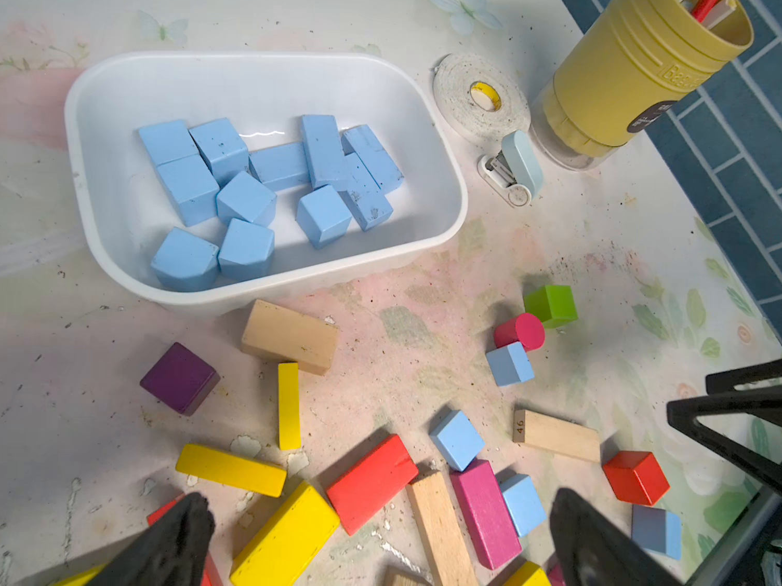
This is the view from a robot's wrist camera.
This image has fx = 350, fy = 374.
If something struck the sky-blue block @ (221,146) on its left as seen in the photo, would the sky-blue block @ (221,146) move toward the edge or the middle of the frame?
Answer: The middle
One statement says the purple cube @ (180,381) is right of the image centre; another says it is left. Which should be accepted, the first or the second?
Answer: The second
